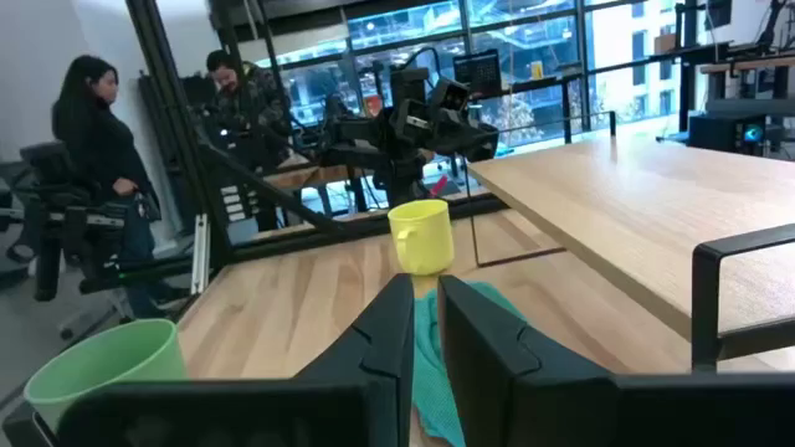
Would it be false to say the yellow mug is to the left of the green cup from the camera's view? yes
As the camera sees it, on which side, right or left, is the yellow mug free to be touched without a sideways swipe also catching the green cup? right
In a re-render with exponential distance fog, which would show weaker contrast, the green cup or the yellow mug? the yellow mug
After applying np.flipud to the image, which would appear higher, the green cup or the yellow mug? the green cup
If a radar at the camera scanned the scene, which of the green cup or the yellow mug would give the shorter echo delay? the green cup
